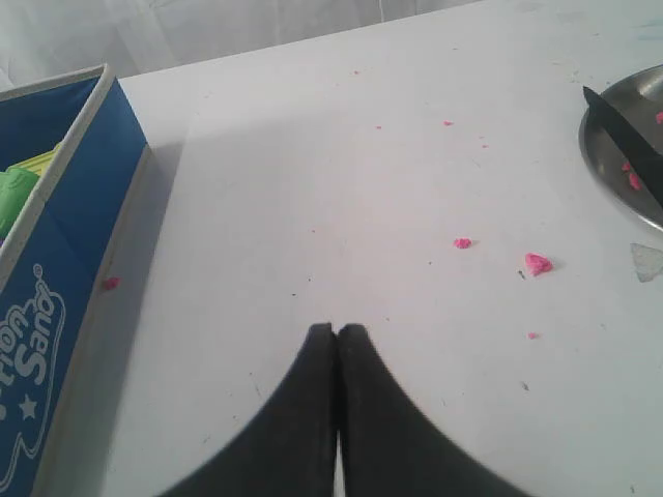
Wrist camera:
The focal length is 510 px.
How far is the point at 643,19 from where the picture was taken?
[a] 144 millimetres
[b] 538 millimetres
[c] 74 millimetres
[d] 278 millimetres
b
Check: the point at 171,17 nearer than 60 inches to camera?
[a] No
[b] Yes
b
